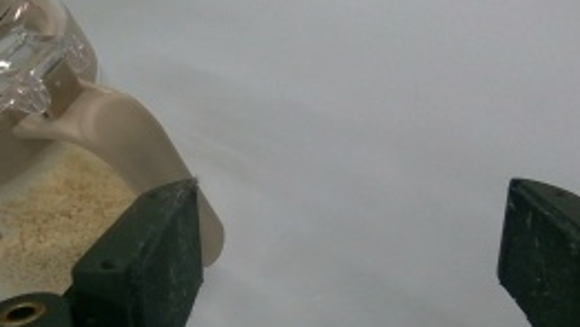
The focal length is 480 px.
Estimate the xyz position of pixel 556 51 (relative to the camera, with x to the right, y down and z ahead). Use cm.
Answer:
(13.2, -5.5, 23.3)

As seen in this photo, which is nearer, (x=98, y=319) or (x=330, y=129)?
(x=98, y=319)

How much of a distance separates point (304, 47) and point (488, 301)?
0.551 feet

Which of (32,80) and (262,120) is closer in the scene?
(32,80)

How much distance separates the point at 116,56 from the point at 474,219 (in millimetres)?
225

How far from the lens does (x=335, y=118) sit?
0.230 m

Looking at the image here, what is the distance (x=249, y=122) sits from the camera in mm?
238

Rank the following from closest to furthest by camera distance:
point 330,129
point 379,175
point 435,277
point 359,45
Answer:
1. point 435,277
2. point 379,175
3. point 330,129
4. point 359,45

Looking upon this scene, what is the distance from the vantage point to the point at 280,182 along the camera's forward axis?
0.688ft

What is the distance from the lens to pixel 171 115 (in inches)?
9.88

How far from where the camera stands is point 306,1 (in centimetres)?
29.9

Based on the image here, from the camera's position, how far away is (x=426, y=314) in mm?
160

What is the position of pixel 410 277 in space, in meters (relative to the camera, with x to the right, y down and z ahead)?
(0.044, 0.041, 0.170)

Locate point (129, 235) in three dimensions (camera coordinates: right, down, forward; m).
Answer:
(-0.026, 0.012, 0.079)

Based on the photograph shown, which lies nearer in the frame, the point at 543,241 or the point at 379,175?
the point at 543,241

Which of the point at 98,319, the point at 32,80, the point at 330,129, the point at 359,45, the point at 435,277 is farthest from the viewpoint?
the point at 359,45

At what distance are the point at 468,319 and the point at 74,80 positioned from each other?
139 millimetres

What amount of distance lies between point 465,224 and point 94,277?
147mm

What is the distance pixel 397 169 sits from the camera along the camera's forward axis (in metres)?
0.203

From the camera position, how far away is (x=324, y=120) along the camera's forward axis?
0.230 metres

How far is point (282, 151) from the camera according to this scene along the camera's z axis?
0.727 ft

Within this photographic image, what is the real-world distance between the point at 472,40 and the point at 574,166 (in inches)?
3.60
